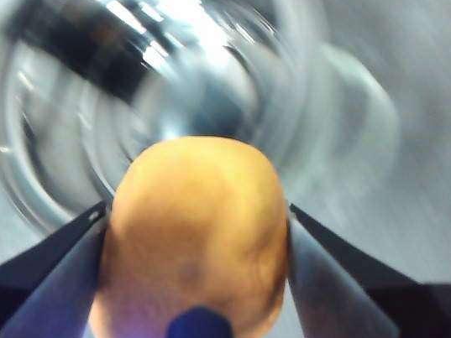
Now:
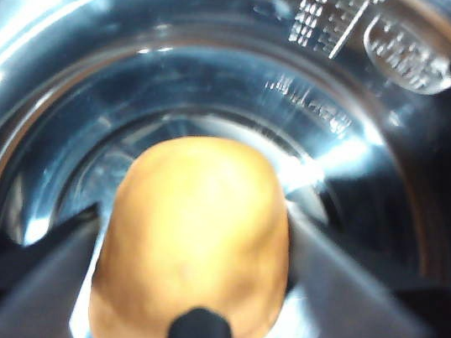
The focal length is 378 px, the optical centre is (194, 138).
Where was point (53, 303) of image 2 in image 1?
on the gripper
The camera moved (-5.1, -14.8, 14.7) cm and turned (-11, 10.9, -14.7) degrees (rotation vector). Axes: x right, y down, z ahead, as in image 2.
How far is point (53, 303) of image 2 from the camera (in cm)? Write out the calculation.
Match in image 1: it moves with the camera, so can't triangulate
Depth ~ 9.7 cm
